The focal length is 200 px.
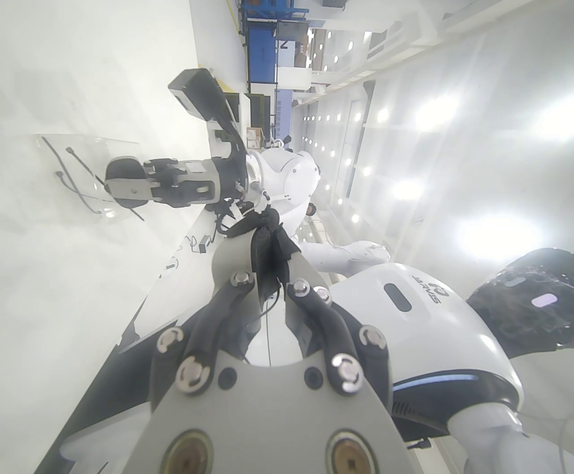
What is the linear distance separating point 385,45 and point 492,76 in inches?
90.78

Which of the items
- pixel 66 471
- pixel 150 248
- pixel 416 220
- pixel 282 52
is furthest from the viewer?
pixel 282 52

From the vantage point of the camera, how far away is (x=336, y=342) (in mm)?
66

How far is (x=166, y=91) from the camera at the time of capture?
0.428 meters

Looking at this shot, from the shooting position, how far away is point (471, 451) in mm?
289

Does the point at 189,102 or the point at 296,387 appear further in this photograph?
the point at 189,102

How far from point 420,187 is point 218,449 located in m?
5.316

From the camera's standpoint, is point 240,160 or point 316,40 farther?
point 316,40

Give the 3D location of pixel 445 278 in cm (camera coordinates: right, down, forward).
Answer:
(334.2, 84.7, 394.6)

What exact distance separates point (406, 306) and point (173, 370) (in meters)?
0.426

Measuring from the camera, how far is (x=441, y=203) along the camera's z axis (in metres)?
3.929

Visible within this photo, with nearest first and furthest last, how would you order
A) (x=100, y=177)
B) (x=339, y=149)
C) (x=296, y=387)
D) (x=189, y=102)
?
1. (x=296, y=387)
2. (x=189, y=102)
3. (x=100, y=177)
4. (x=339, y=149)

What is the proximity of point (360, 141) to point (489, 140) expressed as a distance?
2.908m

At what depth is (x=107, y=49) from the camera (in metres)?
0.275

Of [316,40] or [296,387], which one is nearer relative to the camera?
[296,387]

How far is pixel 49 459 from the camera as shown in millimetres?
467

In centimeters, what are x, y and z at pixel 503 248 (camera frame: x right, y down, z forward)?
(361.6, 21.2, 317.5)

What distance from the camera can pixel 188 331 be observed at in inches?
2.97

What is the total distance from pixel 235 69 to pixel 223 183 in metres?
5.129

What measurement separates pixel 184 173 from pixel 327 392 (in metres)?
0.246

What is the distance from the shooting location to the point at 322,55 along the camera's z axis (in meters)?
5.541

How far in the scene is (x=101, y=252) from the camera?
0.269m

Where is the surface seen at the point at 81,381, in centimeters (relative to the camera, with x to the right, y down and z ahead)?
(-23.3, 17.4, 23.9)
